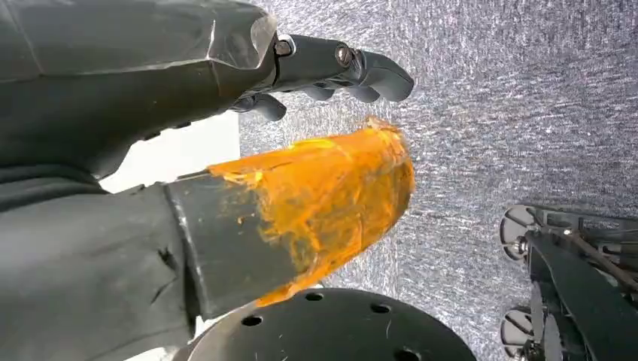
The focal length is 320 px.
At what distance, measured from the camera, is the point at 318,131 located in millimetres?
787

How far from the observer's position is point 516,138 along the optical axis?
448 millimetres

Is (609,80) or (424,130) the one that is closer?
(609,80)

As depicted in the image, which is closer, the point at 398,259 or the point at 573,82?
the point at 573,82

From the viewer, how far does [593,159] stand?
38.7cm

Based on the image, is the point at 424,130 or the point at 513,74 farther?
the point at 424,130

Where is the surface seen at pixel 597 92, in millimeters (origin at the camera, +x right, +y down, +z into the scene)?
(322, -106, 375)

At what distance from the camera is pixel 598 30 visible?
36.7 cm

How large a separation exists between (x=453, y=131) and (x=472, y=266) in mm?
223

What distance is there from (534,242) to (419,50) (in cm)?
35.7

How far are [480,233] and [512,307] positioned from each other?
11.8cm

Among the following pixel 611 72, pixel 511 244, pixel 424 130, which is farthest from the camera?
pixel 424 130

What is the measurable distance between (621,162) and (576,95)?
3.63 inches

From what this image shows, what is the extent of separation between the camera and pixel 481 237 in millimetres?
506

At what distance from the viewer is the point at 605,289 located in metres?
0.24

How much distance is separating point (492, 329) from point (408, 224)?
0.21 metres

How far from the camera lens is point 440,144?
54.0cm

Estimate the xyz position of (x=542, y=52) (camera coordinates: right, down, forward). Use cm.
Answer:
(28.1, -16.8, 41.1)

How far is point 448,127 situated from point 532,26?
173 millimetres

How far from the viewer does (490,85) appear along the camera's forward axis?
46.5 cm

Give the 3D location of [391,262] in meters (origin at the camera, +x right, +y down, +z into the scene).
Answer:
(0.136, 0.164, 0.657)

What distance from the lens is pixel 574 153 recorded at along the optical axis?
400 millimetres

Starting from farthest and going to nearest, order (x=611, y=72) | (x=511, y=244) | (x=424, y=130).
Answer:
(x=424, y=130), (x=511, y=244), (x=611, y=72)
